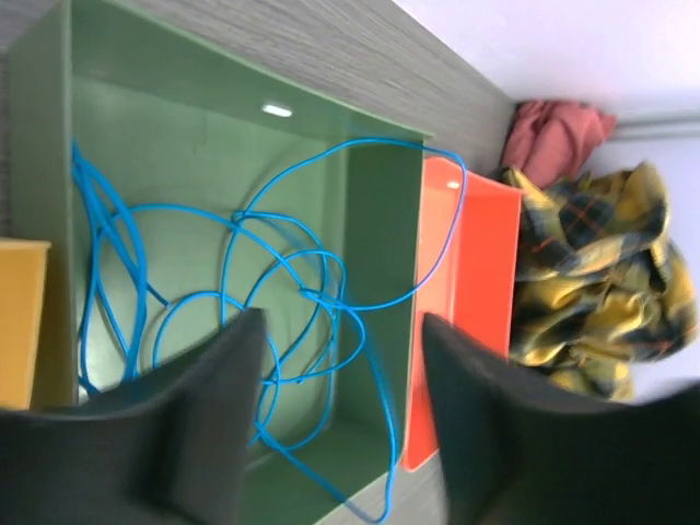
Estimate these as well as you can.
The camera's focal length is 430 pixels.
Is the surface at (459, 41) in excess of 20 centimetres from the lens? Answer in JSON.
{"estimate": true}
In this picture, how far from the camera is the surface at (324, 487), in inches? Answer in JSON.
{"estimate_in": 9.0}
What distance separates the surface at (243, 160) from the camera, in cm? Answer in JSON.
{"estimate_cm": 21.8}
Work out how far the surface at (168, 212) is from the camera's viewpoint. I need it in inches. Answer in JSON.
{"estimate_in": 7.5}
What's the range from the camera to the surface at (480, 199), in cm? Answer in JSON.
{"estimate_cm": 40.7}
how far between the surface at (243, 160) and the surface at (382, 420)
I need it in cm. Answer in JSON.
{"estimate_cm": 17.2}
